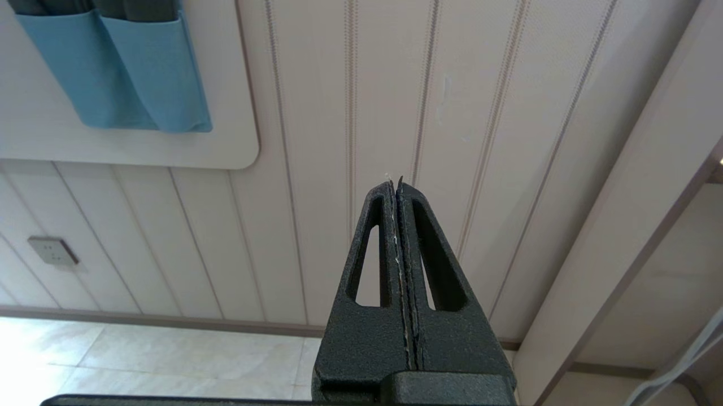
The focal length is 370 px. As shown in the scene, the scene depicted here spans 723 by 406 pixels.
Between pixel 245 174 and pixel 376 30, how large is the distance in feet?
1.185

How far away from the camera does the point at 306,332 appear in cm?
103.6

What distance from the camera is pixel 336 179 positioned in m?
0.714

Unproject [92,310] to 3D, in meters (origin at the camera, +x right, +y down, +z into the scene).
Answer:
(-0.766, 0.290, 1.041)

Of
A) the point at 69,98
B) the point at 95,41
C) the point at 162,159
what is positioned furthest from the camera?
the point at 162,159

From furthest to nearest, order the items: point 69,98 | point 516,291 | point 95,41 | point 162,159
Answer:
point 516,291, point 162,159, point 69,98, point 95,41

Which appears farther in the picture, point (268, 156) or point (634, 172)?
point (268, 156)

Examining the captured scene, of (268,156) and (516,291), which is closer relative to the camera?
(268,156)

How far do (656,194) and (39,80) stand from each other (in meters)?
0.963

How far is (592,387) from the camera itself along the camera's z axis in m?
0.961

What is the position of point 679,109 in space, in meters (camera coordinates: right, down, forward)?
(0.422, -0.132, 0.483)

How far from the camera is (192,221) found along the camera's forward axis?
2.621ft

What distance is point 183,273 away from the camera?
0.914 metres

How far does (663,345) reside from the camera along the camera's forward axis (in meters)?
0.915

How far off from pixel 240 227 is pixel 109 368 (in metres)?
0.576

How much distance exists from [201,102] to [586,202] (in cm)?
72.7

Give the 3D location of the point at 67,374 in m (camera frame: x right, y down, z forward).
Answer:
(-0.773, 0.436, 0.963)

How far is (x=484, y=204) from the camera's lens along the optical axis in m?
0.731

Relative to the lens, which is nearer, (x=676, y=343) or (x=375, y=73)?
(x=375, y=73)

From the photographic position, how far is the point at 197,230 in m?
0.816

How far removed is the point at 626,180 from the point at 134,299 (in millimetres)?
1156

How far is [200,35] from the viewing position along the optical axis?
54.1cm

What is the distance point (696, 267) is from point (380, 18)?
783 mm
